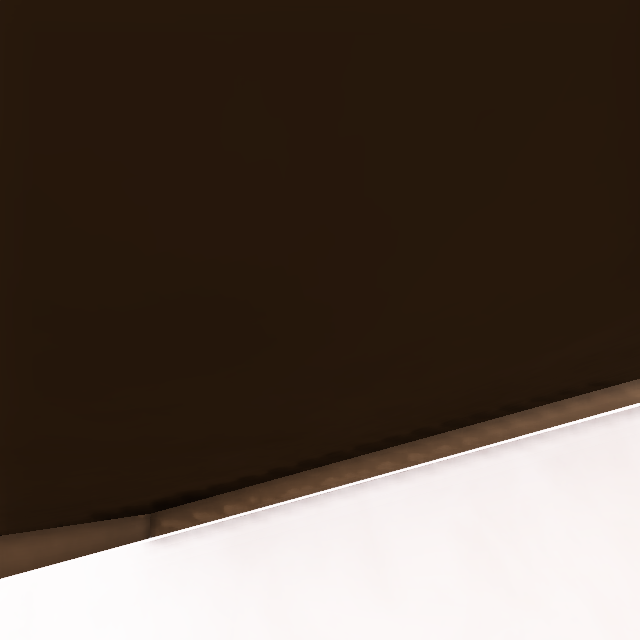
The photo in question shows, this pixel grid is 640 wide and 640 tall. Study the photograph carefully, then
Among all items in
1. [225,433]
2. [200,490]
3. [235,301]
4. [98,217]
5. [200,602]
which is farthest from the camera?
[200,602]

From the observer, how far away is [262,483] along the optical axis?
3.362ft

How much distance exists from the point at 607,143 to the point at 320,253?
108 mm

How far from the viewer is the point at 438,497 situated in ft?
3.083

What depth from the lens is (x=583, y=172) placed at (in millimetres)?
113

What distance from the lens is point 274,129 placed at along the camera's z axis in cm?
7.4

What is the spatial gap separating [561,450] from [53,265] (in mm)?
1307

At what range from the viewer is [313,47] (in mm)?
63

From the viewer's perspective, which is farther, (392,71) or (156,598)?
(156,598)

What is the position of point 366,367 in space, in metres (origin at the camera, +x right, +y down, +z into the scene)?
(0.039, 0.040, 0.246)

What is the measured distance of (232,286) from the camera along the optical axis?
0.397 feet

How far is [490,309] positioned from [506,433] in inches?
40.58

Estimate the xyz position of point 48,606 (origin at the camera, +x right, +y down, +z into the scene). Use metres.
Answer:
(-0.866, 0.914, 0.935)

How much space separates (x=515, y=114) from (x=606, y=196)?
8.0 cm

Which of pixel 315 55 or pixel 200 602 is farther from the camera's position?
pixel 200 602

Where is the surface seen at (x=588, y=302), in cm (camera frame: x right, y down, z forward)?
(21.9, -1.4, 23.9)

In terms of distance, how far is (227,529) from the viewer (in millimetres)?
972

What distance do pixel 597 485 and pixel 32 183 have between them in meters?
1.357

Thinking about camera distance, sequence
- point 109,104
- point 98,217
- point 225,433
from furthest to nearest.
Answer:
point 225,433, point 98,217, point 109,104

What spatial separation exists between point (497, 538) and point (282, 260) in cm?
115.1

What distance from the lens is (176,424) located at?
0.842ft

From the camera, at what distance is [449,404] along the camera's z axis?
52.0 centimetres

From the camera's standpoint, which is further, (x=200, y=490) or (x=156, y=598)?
(x=156, y=598)
